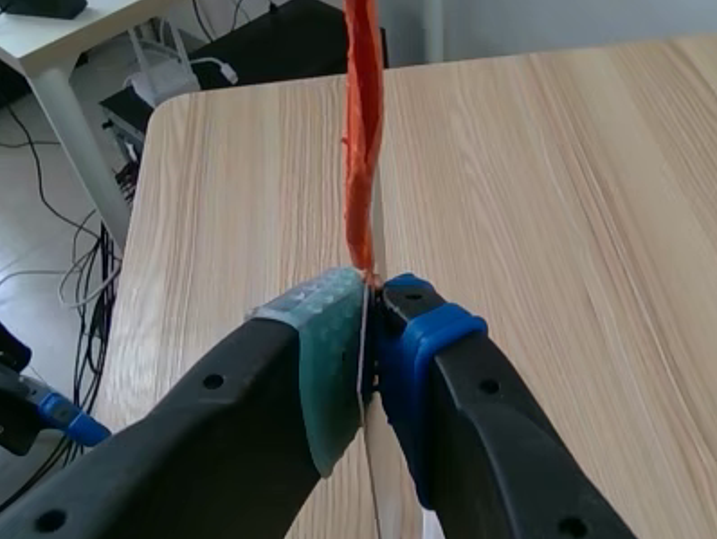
Between the spot at pixel (496, 433) and the spot at pixel (445, 206), the one lying at greater depth is the spot at pixel (445, 206).
The estimated depth of the spot at pixel (348, 500) from the camera is 17 in.
As far as I can tell, the spot at pixel (289, 11) is 49 in from the camera.
The depth at the spot at pixel (703, 246) is 20 in.
The spot at pixel (256, 47) is at a depth of 47 in.
From the viewpoint of this photo, the spot at pixel (507, 172) is 23 in away.
